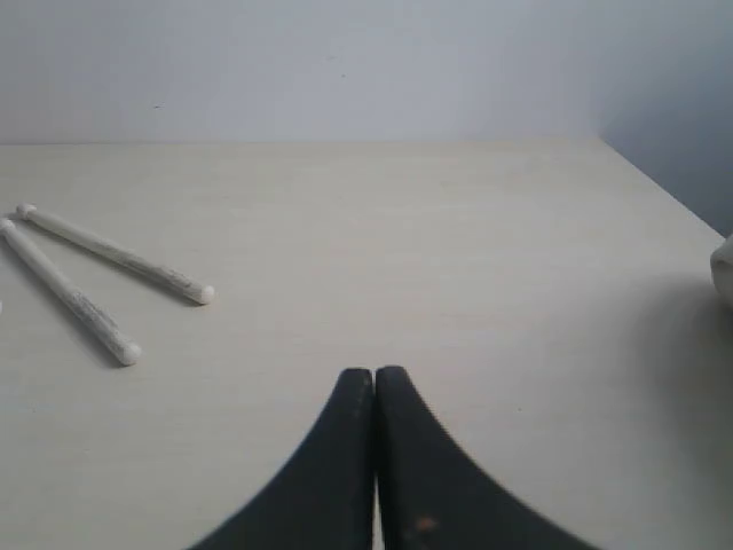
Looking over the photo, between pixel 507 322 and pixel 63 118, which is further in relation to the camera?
pixel 63 118

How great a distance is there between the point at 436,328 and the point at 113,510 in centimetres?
22.8

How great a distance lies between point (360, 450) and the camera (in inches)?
3.34

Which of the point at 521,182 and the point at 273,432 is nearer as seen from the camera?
the point at 273,432

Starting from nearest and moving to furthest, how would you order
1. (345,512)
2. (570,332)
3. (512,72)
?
(345,512)
(570,332)
(512,72)

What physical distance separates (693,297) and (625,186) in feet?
0.66

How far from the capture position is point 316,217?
528 mm

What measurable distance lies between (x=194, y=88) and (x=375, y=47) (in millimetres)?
210

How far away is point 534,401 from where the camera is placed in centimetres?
35.7

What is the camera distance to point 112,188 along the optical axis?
21.54 inches

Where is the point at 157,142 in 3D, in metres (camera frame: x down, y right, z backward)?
(-0.129, -0.244, -0.667)

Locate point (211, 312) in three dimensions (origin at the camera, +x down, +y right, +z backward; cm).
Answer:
(4.3, -11.1, -40.7)

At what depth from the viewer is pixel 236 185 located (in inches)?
22.47

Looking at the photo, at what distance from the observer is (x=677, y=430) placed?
34.7cm

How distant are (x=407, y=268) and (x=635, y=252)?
213mm

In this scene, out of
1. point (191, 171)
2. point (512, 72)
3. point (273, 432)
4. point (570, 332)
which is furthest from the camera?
point (512, 72)

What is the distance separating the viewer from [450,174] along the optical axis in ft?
2.05

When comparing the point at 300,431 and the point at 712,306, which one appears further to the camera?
the point at 712,306

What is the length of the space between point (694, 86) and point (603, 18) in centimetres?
16.6

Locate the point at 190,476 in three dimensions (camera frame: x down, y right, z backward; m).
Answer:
(0.117, -0.092, -0.299)

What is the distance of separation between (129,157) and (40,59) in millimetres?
142

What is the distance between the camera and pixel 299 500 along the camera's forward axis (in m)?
0.07

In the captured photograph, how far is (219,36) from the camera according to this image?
0.61 meters
